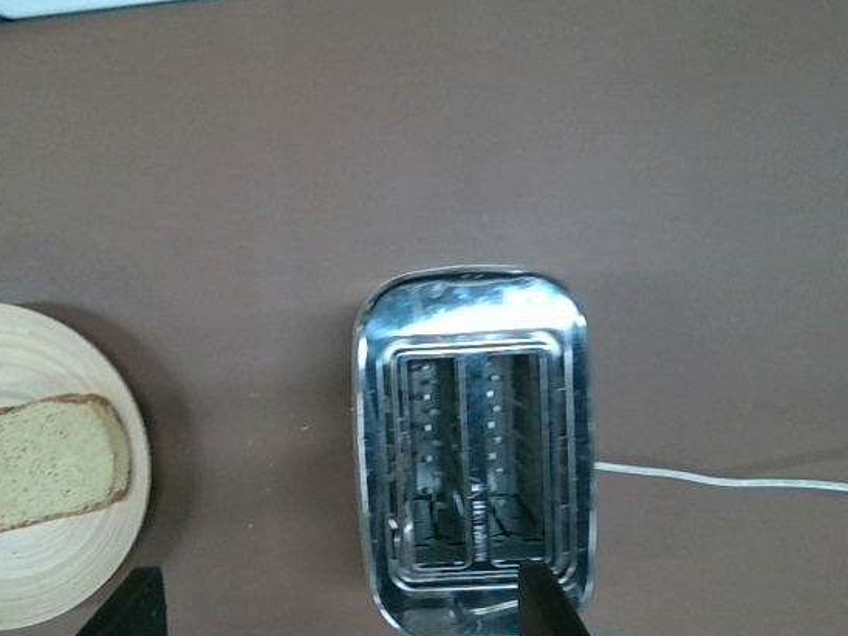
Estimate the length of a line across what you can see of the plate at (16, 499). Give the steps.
Physical size ≈ 30.0 cm
Edges: (16, 307), (16, 627)
Size in the image = 627 - 307 = 320 px
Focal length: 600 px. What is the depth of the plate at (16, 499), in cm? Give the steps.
Distance from the camera = focal length * physical size / size in the image = 600 * 30.0 / 320 = 56.2 cm
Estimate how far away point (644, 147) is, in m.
0.545
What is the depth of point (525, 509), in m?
0.466
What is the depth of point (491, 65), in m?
0.544
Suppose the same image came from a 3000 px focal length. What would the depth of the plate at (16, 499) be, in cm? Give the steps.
Distance from the camera = focal length * physical size / size in the image = 3000 * 30.0 / 320 = 281.2 cm
